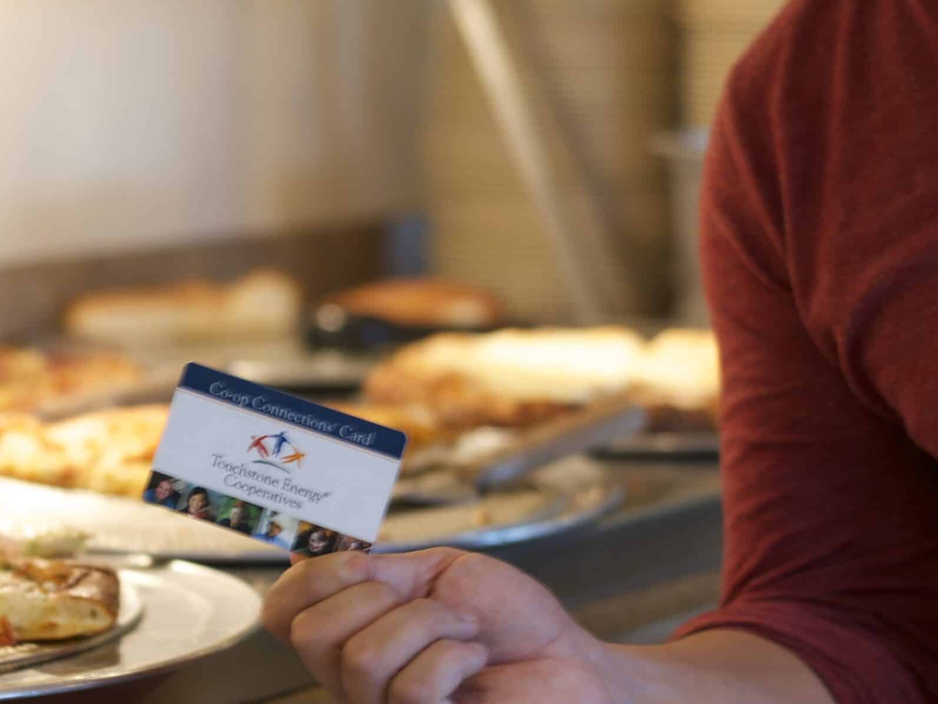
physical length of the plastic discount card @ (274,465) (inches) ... 3.6
